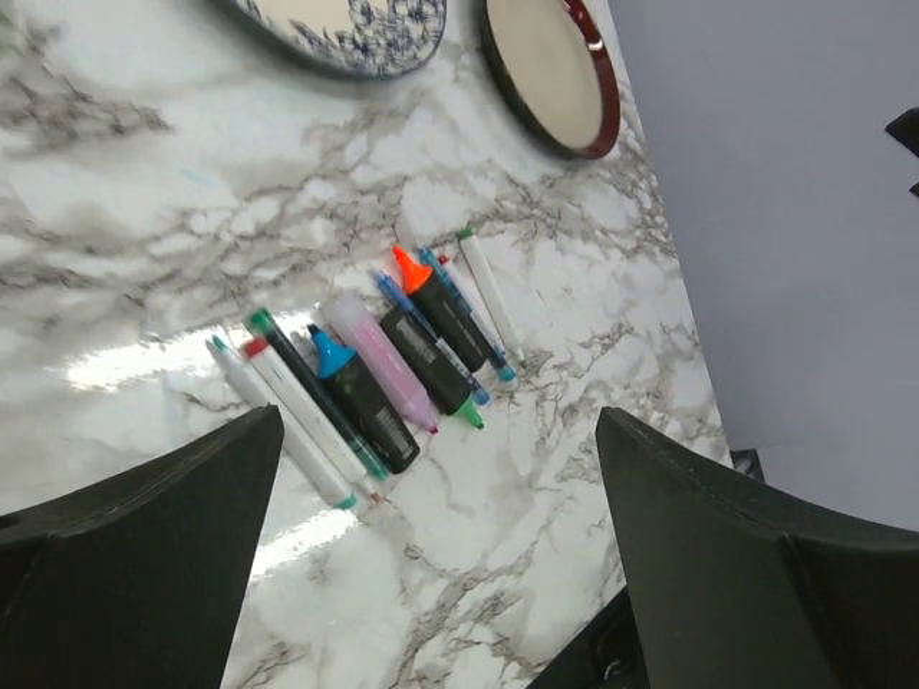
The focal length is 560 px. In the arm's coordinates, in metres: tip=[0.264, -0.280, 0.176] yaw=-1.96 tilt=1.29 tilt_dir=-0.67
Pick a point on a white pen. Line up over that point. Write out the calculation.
White pen: pixel (240, 373)
Spot straight below the gripper: (211, 465)
Offset right in the image ≈ 0.008 m
Offset up in the image ≈ 0.046 m
Image right, in the arm's axes = (cos(yaw), sin(yaw)) = (cos(-1.96), sin(-1.96)) = (-0.379, -0.925)
Image up, in the arm's axes = (-sin(yaw), cos(yaw)) = (0.925, -0.379)
Move = offset right × image right + offset up × image up = 0.008 × (-0.379, -0.925) + 0.046 × (0.925, -0.379) = (0.040, -0.025) m
Goal = tip + move = (0.264, -0.280) + (0.040, -0.025) = (0.304, -0.305) m
Length of the move = √(0.040² + (-0.025)²) = 0.047 m
Lined up before moving (within 0.02 m)? 0.047 ≥ 0.02, so no
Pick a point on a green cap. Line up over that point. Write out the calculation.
Green cap: pixel (467, 412)
Spot straight below the gripper: (211, 465)
Offset right in the image ≈ 0.154 m
Offset up in the image ≈ 0.043 m
Image right, in the arm's axes = (cos(yaw), sin(yaw)) = (cos(-1.96), sin(-1.96)) = (-0.379, -0.925)
Image up, in the arm's axes = (-sin(yaw), cos(yaw)) = (0.925, -0.379)
Move = offset right × image right + offset up × image up = 0.154 × (-0.379, -0.925) + 0.043 × (0.925, -0.379) = (-0.019, -0.159) m
Goal = tip + move = (0.264, -0.280) + (-0.019, -0.159) = (0.245, -0.439) m
Length of the move = √((-0.019)² + (-0.159)²) = 0.160 m
Lined up before moving (within 0.02 m)? 0.160 ≥ 0.02, so no
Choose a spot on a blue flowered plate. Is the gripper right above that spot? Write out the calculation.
Blue flowered plate: pixel (371, 39)
Spot straight below the gripper: (211, 465)
Offset right in the image ≈ 0.061 m
Offset up in the image ≈ 0.279 m
Image right, in the arm's axes = (cos(yaw), sin(yaw)) = (cos(-1.96), sin(-1.96)) = (-0.379, -0.925)
Image up, in the arm's axes = (-sin(yaw), cos(yaw)) = (0.925, -0.379)
Move = offset right × image right + offset up × image up = 0.061 × (-0.379, -0.925) + 0.279 × (0.925, -0.379) = (0.235, -0.162) m
Goal = tip + move = (0.264, -0.280) + (0.235, -0.162) = (0.499, -0.442) m
Length of the move = √(0.235² + (-0.162)²) = 0.285 m
Lined up (within 0.02 m)? 0.285 ≥ 0.02, so no
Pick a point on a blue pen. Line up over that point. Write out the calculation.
Blue pen: pixel (388, 286)
Spot straight below the gripper: (211, 465)
Offset right in the image ≈ 0.091 m
Offset up in the image ≈ 0.114 m
Image right, in the arm's axes = (cos(yaw), sin(yaw)) = (cos(-1.96), sin(-1.96)) = (-0.379, -0.925)
Image up, in the arm's axes = (-sin(yaw), cos(yaw)) = (0.925, -0.379)
Move = offset right × image right + offset up × image up = 0.091 × (-0.379, -0.925) + 0.114 × (0.925, -0.379) = (0.071, -0.127) m
Goal = tip + move = (0.264, -0.280) + (0.071, -0.127) = (0.335, -0.407) m
Length of the move = √(0.071² + (-0.127)²) = 0.145 m
Lined up before moving (within 0.02 m)? 0.145 ≥ 0.02, so no
